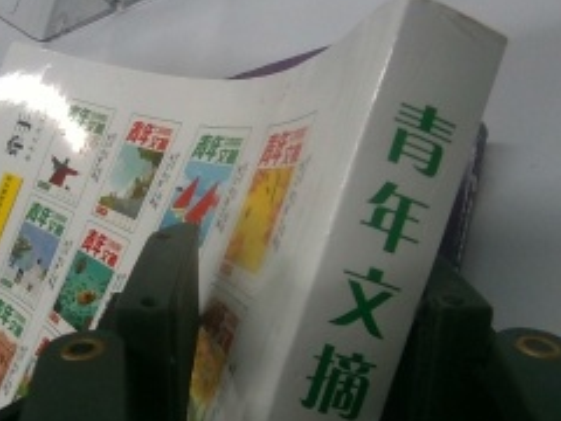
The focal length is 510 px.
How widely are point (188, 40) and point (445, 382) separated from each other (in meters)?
0.19

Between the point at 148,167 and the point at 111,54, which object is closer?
the point at 148,167

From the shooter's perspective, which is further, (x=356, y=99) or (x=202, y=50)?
(x=202, y=50)

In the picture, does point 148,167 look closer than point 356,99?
No

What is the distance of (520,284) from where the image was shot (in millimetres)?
117

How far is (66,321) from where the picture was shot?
0.17 metres

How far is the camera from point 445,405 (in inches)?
2.99

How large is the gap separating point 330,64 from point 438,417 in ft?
0.20

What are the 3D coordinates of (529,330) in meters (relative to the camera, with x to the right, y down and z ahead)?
(0.035, 0.017, 0.075)

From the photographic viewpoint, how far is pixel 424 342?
76 millimetres

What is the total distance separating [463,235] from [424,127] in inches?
2.40

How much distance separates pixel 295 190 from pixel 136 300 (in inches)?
1.23

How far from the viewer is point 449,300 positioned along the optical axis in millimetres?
75

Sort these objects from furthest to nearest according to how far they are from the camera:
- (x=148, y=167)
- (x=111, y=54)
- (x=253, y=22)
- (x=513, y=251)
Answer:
(x=111, y=54)
(x=253, y=22)
(x=148, y=167)
(x=513, y=251)

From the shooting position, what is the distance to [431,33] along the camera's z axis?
0.07 metres

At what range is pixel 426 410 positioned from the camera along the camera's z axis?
0.250 feet

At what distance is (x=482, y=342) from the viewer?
74mm

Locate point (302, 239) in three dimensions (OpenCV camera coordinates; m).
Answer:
(0.003, 0.004, 0.076)

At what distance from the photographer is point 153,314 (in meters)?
0.07

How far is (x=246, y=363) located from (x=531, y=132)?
91mm

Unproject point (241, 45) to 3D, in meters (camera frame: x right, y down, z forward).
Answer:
(-0.015, -0.063, 0.198)

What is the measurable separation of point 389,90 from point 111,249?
0.403ft

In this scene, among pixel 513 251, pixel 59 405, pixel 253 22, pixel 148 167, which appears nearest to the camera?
pixel 59 405
